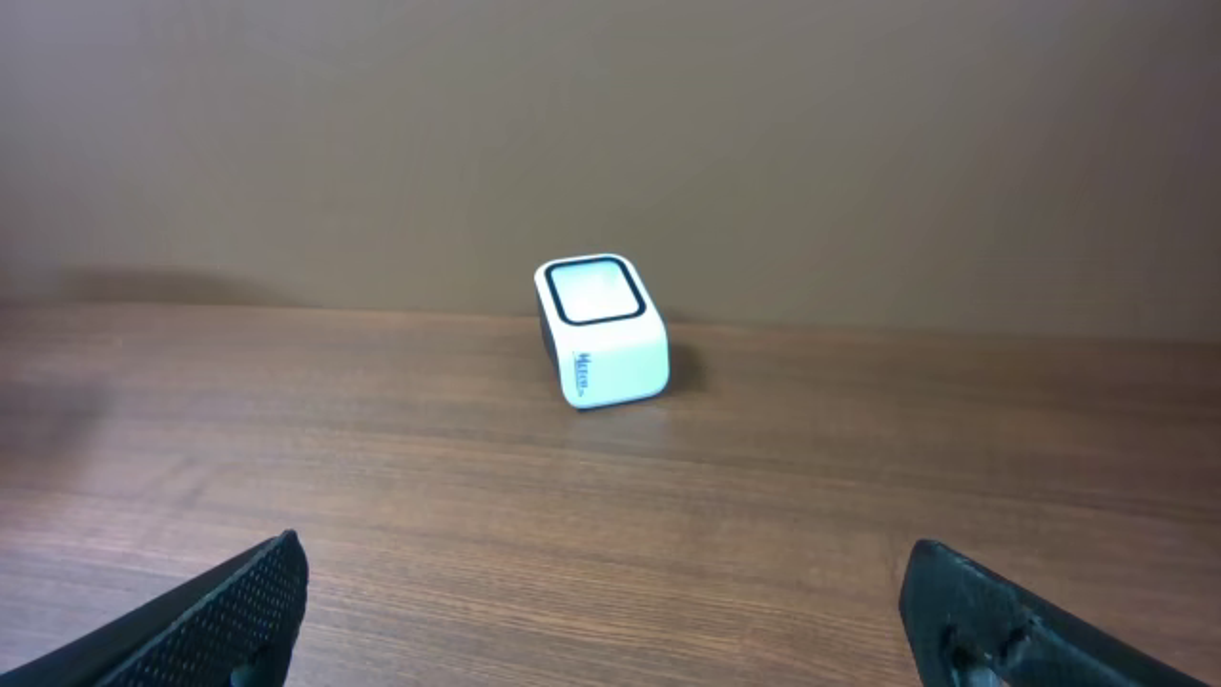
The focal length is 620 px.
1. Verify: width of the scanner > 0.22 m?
No
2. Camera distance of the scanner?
0.484 m
